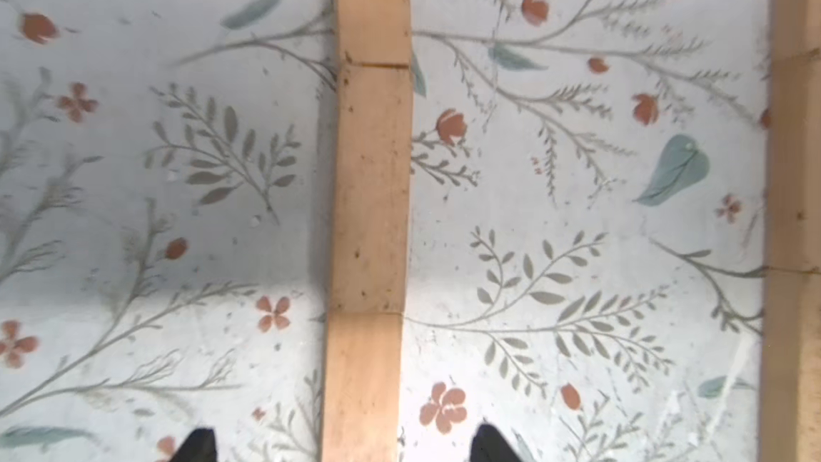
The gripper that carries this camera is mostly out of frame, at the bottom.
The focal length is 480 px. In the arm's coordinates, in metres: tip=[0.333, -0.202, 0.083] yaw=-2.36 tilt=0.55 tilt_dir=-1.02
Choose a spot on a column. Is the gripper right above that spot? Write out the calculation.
Column: at (367, 198)
Spot straight below the gripper: (312, 350)
Error right in the picture ≈ 0.017 m
Error up in the picture ≈ 0.048 m
Picture right, in the arm's axes = (cos(yaw), sin(yaw)) = (cos(-2.36), sin(-2.36)) = (-0.710, -0.704)
Picture up, in the arm's axes = (-sin(yaw), cos(yaw)) = (0.704, -0.710)
Move = error right * picture right + error up * picture up = 0.017 * (-0.710, -0.704) + 0.048 * (0.704, -0.710) = (0.022, -0.046) m
Goal = tip + move = (0.333, -0.202) + (0.022, -0.046) = (0.355, -0.248) m
Length of the move = sqrt(0.022^2 + (-0.046)^2) = 0.051 m
Lined up (within 0.02 m)? 0.051 >= 0.02, so no
